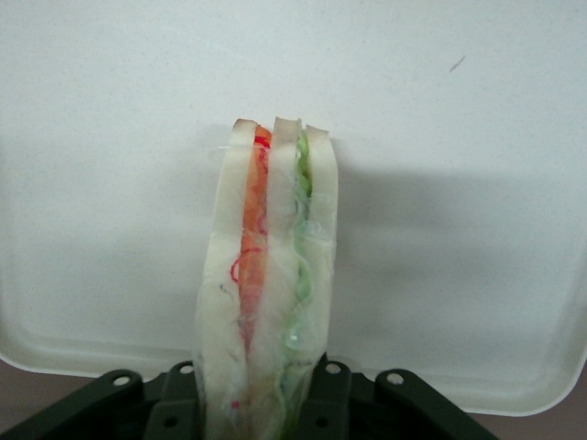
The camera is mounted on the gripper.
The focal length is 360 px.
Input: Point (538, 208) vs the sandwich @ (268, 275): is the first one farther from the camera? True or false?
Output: true
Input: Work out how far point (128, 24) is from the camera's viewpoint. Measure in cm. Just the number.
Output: 17.7
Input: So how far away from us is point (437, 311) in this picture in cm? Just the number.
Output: 22.0
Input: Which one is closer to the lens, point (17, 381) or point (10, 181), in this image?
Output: point (10, 181)
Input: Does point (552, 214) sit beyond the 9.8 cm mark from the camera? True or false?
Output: true
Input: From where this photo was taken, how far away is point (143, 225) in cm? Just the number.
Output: 20.7
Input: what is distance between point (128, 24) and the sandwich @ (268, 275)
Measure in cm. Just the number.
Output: 15.0
